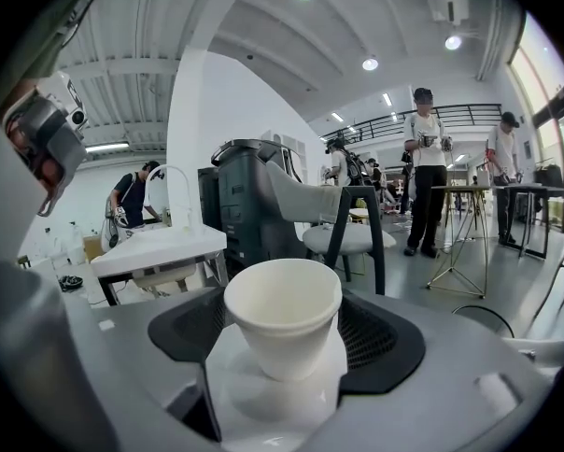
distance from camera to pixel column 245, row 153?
82.6cm.
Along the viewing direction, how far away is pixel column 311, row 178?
325.5cm.
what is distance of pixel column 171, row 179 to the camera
88.9cm, roughly.
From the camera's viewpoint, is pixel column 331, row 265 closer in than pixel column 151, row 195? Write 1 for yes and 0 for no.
1
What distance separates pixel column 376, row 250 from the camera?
The depth is 42.8cm.
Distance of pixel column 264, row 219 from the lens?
About 89.2cm from the camera.
